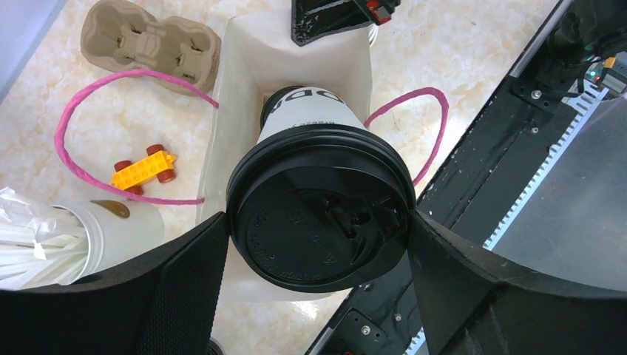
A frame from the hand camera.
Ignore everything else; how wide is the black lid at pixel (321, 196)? 7.7cm
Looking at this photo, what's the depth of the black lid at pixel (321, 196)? 13.1cm
